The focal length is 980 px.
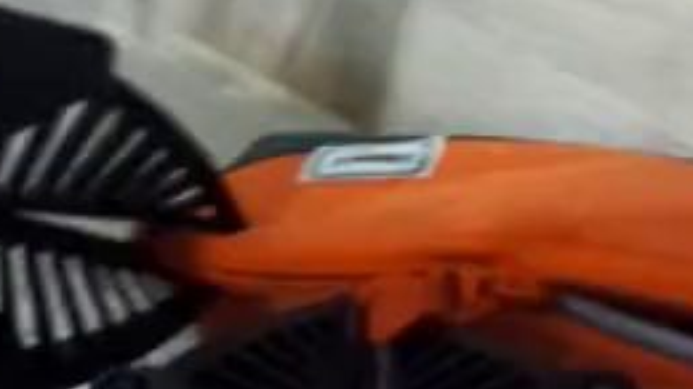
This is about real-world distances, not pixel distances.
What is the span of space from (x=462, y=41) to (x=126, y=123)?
0.13m

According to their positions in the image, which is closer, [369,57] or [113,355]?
[113,355]

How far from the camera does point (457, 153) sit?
25.7cm

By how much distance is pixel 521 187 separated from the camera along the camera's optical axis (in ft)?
0.71

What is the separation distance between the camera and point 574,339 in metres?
0.21

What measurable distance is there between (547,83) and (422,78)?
39mm

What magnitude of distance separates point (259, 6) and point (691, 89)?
0.463 feet

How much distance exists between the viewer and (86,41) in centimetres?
20.1

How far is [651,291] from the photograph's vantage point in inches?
7.73

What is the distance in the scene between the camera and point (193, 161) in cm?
22.5

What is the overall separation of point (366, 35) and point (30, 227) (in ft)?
0.48

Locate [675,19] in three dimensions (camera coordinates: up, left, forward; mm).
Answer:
(52, -98, 292)

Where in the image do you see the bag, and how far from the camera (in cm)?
(662, 281), 19.6 cm

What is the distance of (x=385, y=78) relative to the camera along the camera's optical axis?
1.035 feet

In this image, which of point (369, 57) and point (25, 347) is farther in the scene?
point (369, 57)

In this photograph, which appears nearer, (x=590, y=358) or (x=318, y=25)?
(x=590, y=358)

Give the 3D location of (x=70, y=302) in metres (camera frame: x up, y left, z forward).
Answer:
(-0.024, 0.061, 0.214)

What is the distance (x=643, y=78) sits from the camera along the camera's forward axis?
0.29 m
